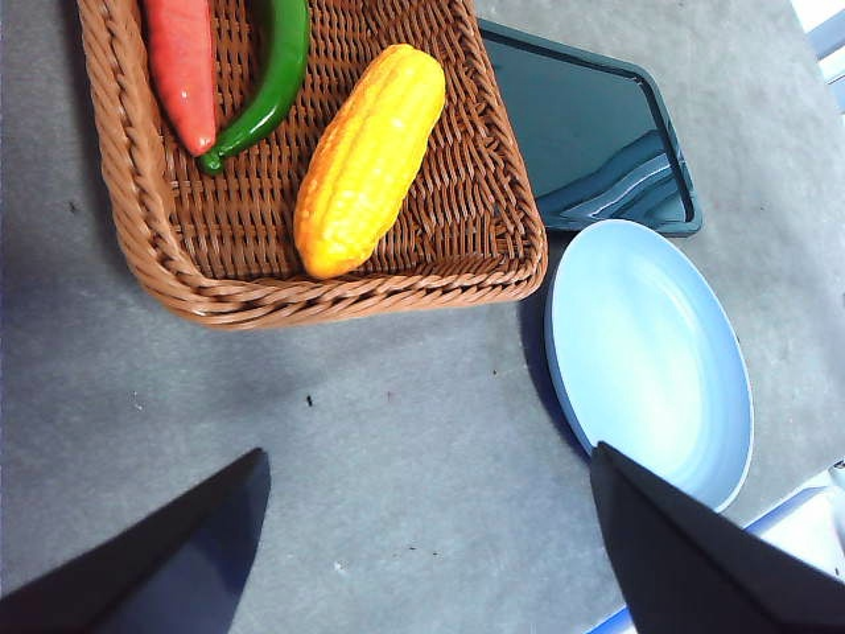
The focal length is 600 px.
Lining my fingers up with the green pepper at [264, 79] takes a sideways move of 79 millimetres left.
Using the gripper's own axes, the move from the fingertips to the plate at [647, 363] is 152 millimetres right, 110 millimetres down and 285 millimetres forward.
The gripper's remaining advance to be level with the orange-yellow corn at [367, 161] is 172 millimetres.
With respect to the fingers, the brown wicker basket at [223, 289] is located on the left.
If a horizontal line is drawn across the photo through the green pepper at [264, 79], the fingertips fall below it.
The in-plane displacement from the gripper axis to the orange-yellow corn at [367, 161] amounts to 30 millimetres left and 42 millimetres up.
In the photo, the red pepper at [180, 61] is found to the left of the gripper.
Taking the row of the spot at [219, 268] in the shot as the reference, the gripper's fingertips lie below it.
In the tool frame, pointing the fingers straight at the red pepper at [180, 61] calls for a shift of 106 millimetres left and 83 millimetres up.
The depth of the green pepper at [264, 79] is 281 millimetres.
